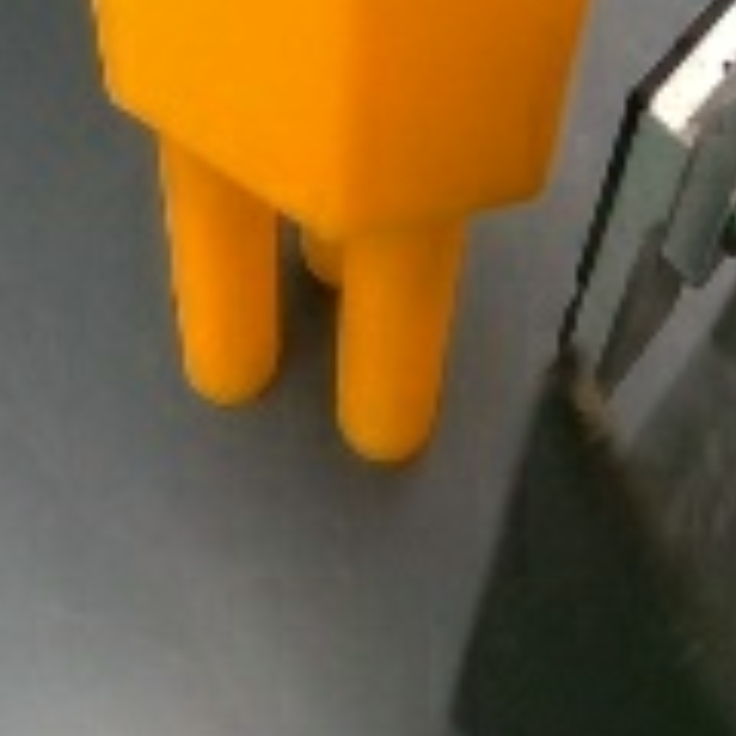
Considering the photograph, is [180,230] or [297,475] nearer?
[180,230]

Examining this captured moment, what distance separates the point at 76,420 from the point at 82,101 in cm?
6.6

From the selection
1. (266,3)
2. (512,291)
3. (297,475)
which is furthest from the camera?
(512,291)

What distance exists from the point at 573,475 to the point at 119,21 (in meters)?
0.10

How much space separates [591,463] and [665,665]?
0.107 ft

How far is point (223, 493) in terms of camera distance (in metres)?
0.18

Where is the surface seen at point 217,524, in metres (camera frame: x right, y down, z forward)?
(-0.027, 0.021, 0.174)

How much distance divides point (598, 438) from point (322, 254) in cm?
6.0

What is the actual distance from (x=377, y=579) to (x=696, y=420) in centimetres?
6.3

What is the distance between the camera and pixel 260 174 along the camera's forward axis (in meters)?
0.13

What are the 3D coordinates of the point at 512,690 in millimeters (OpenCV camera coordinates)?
(23, 39, 160)

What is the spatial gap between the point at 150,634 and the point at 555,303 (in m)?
0.09

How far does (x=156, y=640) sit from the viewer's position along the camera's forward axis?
0.16 m

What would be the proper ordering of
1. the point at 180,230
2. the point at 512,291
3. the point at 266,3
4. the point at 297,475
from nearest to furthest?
1. the point at 266,3
2. the point at 180,230
3. the point at 297,475
4. the point at 512,291

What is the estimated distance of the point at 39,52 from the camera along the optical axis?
0.733ft

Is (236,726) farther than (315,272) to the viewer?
No

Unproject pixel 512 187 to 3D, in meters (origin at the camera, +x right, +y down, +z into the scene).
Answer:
(0.019, -0.018, 0.128)

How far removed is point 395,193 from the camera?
12.3 centimetres

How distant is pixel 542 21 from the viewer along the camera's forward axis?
0.11 meters

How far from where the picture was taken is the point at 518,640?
164 millimetres

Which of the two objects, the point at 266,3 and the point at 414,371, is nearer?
the point at 266,3

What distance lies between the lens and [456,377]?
19.1cm

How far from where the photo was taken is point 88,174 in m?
0.21
